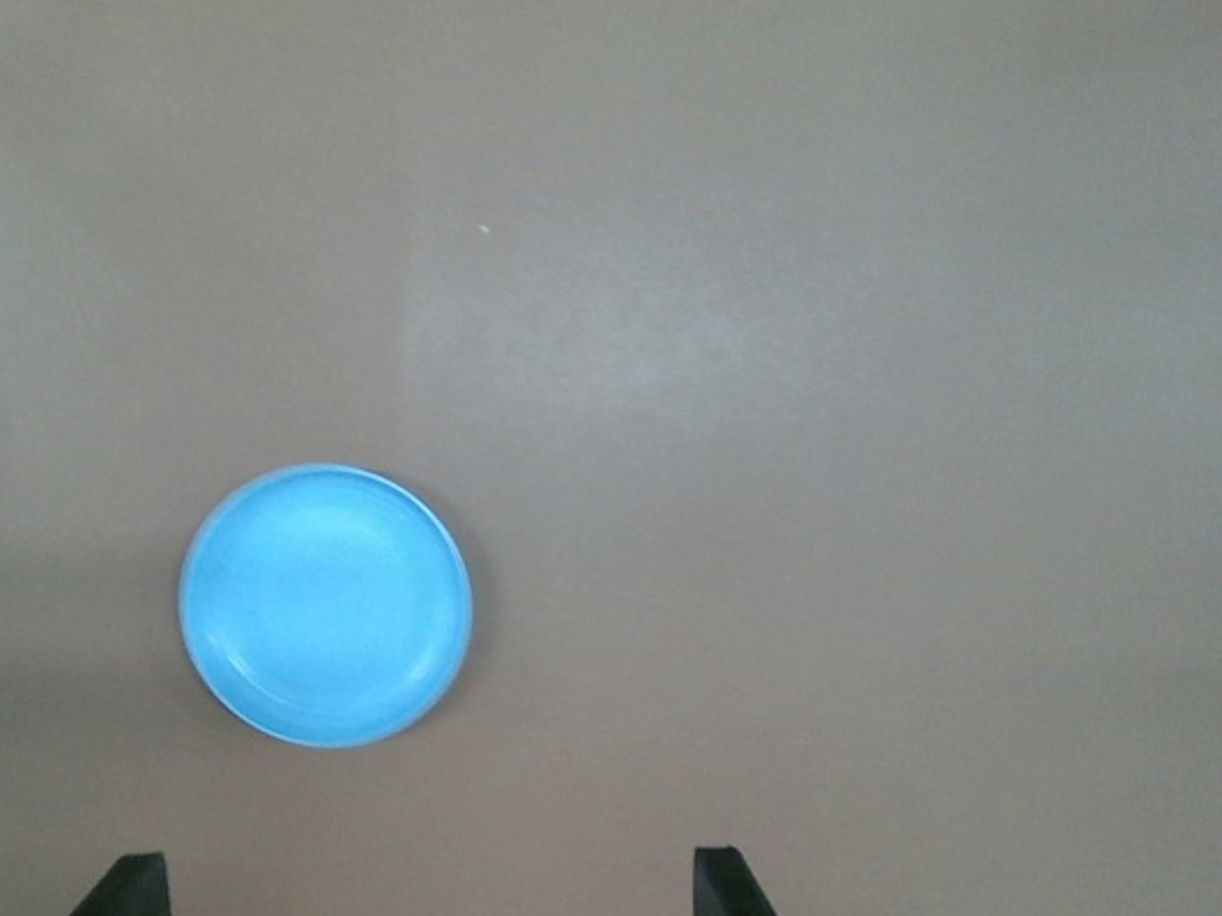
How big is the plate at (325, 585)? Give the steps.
True size ≈ 20.1 cm
Edges: (180, 606), (470, 606)
Apparent size = 470 − 180 = 290 px
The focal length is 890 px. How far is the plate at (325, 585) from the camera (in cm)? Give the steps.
Distance = focal length × true size ÷ apparent size = 890 × 20.1 ÷ 290 = 61.7 cm
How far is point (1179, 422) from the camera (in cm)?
64.7
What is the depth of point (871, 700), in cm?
66.6
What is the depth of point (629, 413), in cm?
63.2
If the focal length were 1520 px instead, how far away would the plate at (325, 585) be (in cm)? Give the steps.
Distance = focal length × true size ÷ apparent size = 1520 × 20.1 ÷ 290 = 105.4 cm
